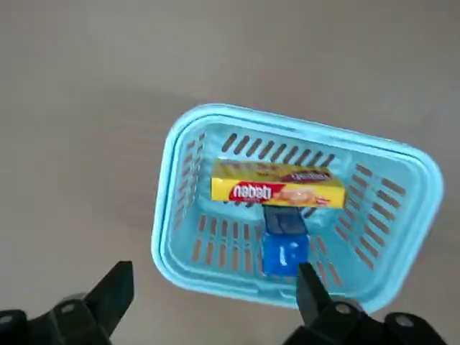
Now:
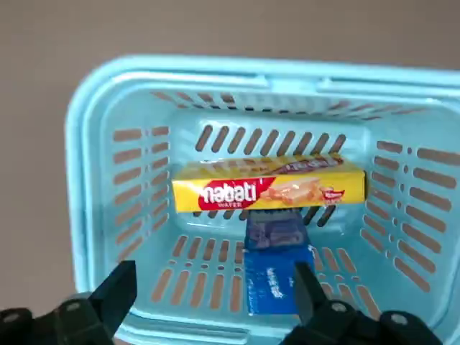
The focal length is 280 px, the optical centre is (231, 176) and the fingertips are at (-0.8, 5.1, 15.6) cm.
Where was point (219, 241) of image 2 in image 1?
[231, 222]
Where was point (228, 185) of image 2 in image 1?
[251, 185]
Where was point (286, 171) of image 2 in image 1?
[292, 179]
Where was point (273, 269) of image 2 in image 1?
[283, 247]
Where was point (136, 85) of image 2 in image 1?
[212, 121]
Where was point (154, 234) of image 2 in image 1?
[187, 213]
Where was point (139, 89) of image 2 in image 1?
[212, 123]
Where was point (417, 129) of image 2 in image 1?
[384, 167]
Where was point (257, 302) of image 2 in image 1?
[270, 267]
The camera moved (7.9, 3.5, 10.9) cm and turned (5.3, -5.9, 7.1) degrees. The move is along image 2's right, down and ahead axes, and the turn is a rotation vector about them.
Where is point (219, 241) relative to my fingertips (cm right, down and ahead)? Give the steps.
Same point in image 1: (231, 222)
Lens distortion: small
Corrected for the turn = (231, 222) rotated by (-5.3, 5.9, -7.1) degrees = (268, 247)
Disparity in x = 268 − 219 = 49 px
Pixels from centre = 268 − 231 = 37 px
Depth = (focal length × move right − pixels from centre × move ahead) ÷ disparity = (280 × 7.9 − 37 × 10.9) ÷ 49 = (2212 − 403.3) ÷ 49 = 1808.7 ÷ 49 = 36.9 cm
Right of the camera = (x − centre x) × depth ÷ focal length = (219 − 231) × 36.9 ÷ 280 = -1.6 cm
Down from the camera = (y − centre y) × depth ÷ focal length = (241 − 176) × 36.9 ÷ 280 = 8.6 cm
From the fingertips = (right, down, depth) − fingertips = (-1.6, 8.6, 36.9) − (-0.8, 5.1, 15.6) = (-0.8, 3.5, 21.3) cm
Between the fingers? no
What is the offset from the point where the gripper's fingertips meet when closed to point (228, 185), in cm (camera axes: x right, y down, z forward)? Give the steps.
Same point in image 1: (251, 185)
Lens distortion: small
Corrected for the turn = (251, 185) rotated by (-5.3, 5.9, -7.1) degrees = (283, 207)
Disparity in x = 283 − 228 = 55 px
Pixels from centre = 283 − 231 = 52 px
Depth = (focal length × move right − pixels from centre × move ahead) ÷ disparity = (280 × 7.9 − 52 × 10.9) ÷ 55 = (2212 − 566.8) ÷ 55 = 1645.2 ÷ 55 = 29.9 cm
Right of the camera = (x − centre x) × depth ÷ focal length = (228 − 231) × 29.9 ÷ 280 = -0.3 cm
Down from the camera = (y − centre y) × depth ÷ focal length = (185 − 176) × 29.9 ÷ 280 = 1.0 cm
From the fingertips = (right, down, depth) − fingertips = (-0.3, 1.0, 29.9) − (-0.8, 5.1, 15.6) = (0.5, -4.1, 14.3) cm
Between the fingers? no
